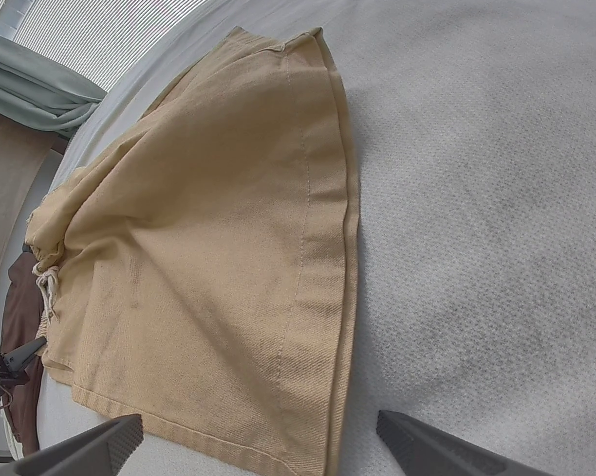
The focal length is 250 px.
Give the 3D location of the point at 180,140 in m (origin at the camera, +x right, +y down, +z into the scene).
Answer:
(-0.068, -0.061, 0.139)

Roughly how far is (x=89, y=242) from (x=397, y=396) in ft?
0.92

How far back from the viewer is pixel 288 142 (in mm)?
128

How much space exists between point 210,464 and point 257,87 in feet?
0.64

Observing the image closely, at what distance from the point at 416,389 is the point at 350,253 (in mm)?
57

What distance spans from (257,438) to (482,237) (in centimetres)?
12.0

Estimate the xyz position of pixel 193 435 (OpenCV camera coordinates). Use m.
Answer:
(-0.052, 0.100, 0.096)

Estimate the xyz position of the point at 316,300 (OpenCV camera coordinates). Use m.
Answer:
(0.008, 0.024, 0.099)

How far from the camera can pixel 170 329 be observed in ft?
0.44

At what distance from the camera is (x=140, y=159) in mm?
152

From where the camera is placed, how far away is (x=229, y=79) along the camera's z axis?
0.13m

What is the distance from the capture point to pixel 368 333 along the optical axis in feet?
0.29

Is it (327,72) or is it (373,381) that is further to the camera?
(327,72)

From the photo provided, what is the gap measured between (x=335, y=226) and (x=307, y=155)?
0.128 feet

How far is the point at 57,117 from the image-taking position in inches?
32.46

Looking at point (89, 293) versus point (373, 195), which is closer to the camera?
point (373, 195)

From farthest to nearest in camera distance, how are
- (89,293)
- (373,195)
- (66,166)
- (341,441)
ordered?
(66,166) → (89,293) → (373,195) → (341,441)

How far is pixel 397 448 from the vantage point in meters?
0.06

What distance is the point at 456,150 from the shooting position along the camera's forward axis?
10.1cm

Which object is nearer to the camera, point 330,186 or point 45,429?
point 330,186

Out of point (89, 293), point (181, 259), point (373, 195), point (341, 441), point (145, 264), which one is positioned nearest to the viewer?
point (341, 441)

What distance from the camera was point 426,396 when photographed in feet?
0.23

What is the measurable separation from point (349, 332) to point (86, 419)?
0.825 feet
